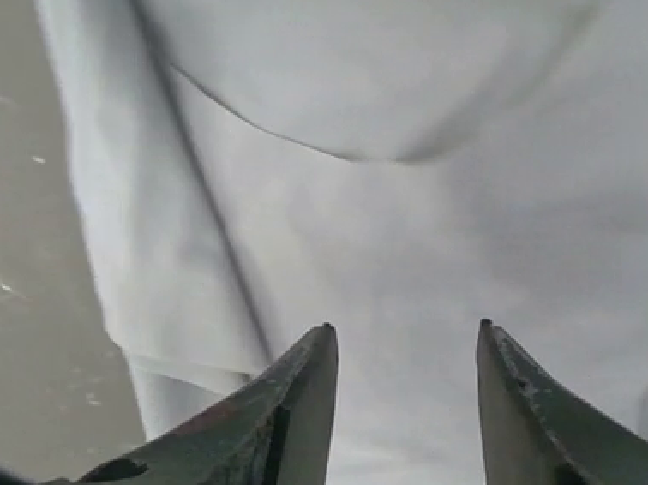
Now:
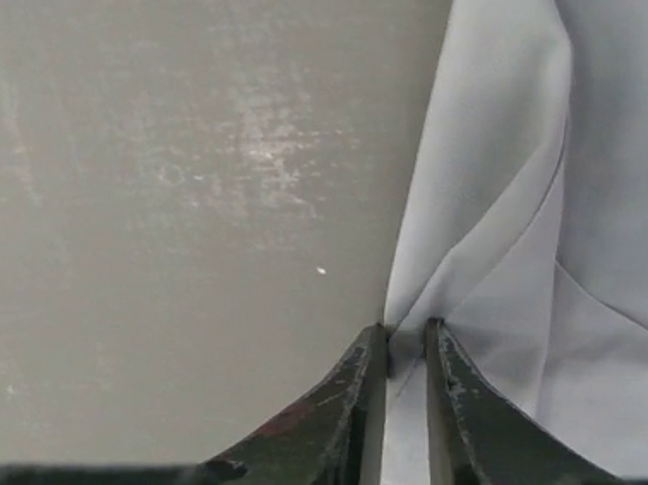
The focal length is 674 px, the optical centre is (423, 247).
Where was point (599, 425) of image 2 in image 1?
[321, 257]
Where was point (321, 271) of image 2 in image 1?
[38, 158]
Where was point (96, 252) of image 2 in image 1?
out of view
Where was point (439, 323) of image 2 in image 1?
on the gripper
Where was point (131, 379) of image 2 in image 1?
out of view
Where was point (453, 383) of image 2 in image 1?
on the gripper
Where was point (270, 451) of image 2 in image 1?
on the gripper
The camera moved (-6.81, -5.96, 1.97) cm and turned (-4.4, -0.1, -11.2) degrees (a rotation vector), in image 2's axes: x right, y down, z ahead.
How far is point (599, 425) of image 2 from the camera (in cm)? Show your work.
In image 1: (321, 257)
Lens distortion: small
Without the rotation = (321, 257) rotated by (4.4, 0.1, 11.2) degrees = (327, 186)
Disparity in x = 327 - 599 = -272 px
Pixels from centre = 327 - 423 = -96 px
Depth = (focal length · move right - pixels from centre · move ahead) / disparity = (674 · (-6.81) - (-96) · 1.97) / (-272) = (-4589.94 - (-189.12)) / (-272) = -4400.82 / (-272) = 16.2 cm
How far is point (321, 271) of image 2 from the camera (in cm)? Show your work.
In image 1: (38, 158)
Lens distortion: small
Without the rotation = (38, 158) rotated by (4.4, 0.1, 11.2) degrees = (63, 30)
Disparity in x = 63 - 321 = -258 px
Pixels from centre = 63 - 423 = -360 px
Depth = (focal length · move right - pixels from centre · move ahead) / disparity = (674 · (-6.81) - (-360) · 1.97) / (-258) = (-4589.94 - (-709.2)) / (-258) = -3880.74 / (-258) = 15.0 cm
